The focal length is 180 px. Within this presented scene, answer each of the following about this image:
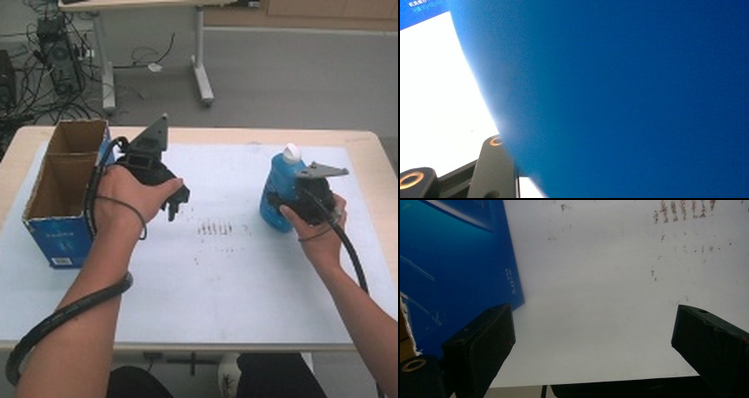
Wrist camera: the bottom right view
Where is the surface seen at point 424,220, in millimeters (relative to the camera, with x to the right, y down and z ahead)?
(-93, -49, 111)

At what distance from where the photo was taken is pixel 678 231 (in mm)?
224

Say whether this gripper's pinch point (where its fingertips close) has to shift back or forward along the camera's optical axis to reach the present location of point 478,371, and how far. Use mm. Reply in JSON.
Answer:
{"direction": "back", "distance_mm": 50}

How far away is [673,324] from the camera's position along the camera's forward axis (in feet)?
0.826

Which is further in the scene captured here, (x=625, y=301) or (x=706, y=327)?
(x=625, y=301)

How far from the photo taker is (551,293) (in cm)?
25.3

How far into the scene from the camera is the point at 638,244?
9.08 inches

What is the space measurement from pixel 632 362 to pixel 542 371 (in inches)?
5.55

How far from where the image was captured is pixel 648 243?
0.753ft

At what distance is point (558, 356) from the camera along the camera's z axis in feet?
0.903

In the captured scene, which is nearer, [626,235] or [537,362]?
[626,235]

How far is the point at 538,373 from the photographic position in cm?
28.4

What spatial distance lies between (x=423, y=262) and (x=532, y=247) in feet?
0.483

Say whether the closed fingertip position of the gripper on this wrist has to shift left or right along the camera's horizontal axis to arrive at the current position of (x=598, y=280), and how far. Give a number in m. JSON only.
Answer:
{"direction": "right", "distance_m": 0.023}

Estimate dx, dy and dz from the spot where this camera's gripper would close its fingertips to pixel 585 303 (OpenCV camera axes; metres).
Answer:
(0.006, -0.001, 0.140)

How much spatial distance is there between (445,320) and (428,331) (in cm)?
1.4

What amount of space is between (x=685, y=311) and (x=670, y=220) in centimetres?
18.5

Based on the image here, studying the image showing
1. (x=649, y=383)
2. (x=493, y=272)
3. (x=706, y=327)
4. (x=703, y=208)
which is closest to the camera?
(x=706, y=327)

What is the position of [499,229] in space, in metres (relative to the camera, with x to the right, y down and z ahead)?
(-0.088, -0.080, 0.206)

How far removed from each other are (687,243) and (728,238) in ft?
0.161

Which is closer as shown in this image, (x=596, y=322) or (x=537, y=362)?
(x=596, y=322)

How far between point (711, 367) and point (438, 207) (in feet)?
0.595

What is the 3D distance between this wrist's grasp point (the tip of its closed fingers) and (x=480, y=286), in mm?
105

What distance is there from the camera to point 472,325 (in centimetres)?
7.4

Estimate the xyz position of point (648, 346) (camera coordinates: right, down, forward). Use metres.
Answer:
(0.108, 0.069, 0.262)

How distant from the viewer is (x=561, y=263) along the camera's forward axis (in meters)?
0.243

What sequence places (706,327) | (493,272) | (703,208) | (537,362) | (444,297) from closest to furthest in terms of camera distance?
(706,327) < (444,297) < (493,272) < (703,208) < (537,362)
